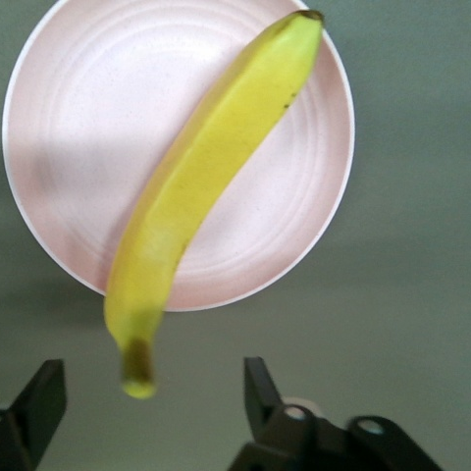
Need to align with the banana at (252,93): what's my horizontal and vertical correction? In millimeters, please. Tell me briefly.
Shift 47 millimetres right and 127 millimetres up.
Looking at the image, does the pink plate at (111,76) sit to the right of the end effector? True or false?
false
What's the gripper-frame vertical offset between the gripper's line and the pink plate at (111,76)? In millimeters, please. Tell me briefly.
That's 143 millimetres up, gripper frame.
By how much should the gripper move forward to bring its tips level with the pink plate at (111,76)? In millimeters, please. Tell me briefly.
Around 64 millimetres to go.
camera to the banana at (252,93) distance pls
In millimeters, please. Tell me briefly.
186 millimetres from the camera.
